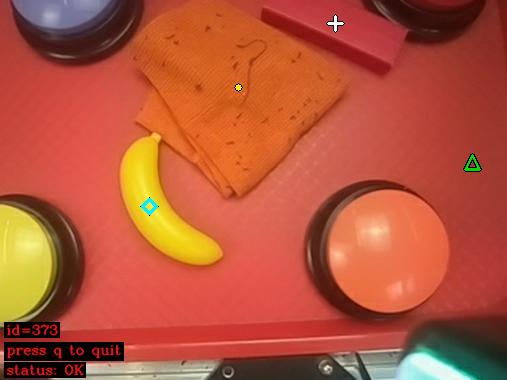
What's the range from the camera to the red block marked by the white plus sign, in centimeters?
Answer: Approximately 27.0 centimetres
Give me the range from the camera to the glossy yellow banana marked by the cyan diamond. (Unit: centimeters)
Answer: Approximately 25.6 centimetres
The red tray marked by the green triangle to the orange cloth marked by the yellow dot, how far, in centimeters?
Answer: Approximately 16.3 centimetres
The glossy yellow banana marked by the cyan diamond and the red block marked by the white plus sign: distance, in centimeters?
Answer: Approximately 16.1 centimetres
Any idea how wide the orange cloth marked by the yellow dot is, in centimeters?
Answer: Approximately 11.1 centimetres
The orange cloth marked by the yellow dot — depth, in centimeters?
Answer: Approximately 25.7 centimetres
